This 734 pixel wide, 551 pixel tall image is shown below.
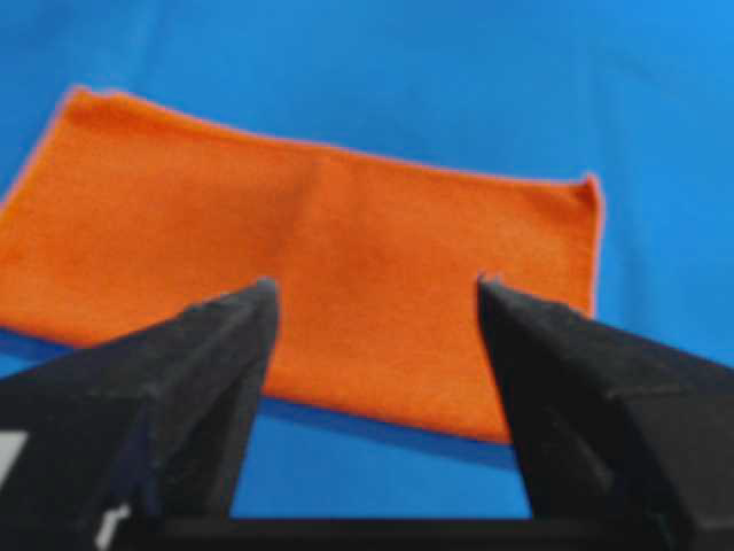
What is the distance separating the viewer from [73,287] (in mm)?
352

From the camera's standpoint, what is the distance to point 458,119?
42.2 centimetres

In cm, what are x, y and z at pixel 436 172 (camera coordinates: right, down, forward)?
(4.5, -5.3, 39.5)

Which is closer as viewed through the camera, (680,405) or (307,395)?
(680,405)

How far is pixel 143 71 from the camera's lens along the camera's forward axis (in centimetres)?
43.3

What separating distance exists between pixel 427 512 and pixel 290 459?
6.1cm

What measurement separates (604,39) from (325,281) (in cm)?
25.7

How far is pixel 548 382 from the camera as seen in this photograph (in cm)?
10.9

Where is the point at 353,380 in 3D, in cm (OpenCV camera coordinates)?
(0.0, 4.9, 32.5)

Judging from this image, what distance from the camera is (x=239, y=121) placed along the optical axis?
1.360ft

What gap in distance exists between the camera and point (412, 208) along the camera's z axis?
380 mm

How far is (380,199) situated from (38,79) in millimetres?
216

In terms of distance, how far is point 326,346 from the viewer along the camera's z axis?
333 mm

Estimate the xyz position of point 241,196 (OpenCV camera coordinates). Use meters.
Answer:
(-0.059, -0.039, 0.385)

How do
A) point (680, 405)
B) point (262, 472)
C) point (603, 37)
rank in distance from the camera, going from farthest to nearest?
point (603, 37) > point (262, 472) > point (680, 405)

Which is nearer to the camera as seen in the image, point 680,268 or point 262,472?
point 262,472

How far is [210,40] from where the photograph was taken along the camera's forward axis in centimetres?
44.9

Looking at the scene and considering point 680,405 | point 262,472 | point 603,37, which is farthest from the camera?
point 603,37

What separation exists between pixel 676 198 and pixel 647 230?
0.031 metres

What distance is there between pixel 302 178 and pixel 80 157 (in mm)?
121

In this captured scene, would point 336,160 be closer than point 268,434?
No

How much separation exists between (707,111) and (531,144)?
115mm

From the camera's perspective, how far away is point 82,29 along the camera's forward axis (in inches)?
17.73
